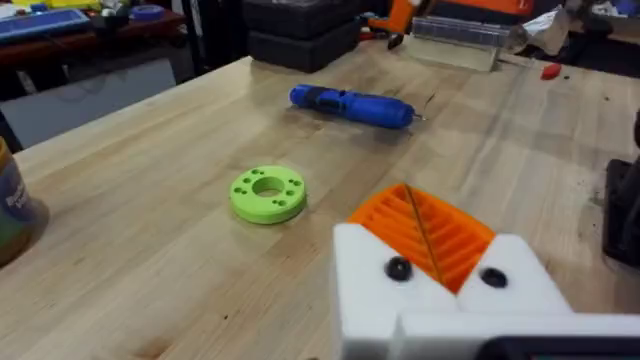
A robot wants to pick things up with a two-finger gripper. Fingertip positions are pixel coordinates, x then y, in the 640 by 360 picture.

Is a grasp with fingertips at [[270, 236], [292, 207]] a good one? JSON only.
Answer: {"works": false, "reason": "finger_hits_object"}

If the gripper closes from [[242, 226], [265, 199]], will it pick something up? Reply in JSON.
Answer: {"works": true}

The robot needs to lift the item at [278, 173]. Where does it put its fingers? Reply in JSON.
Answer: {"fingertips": [[231, 225], [268, 194]]}

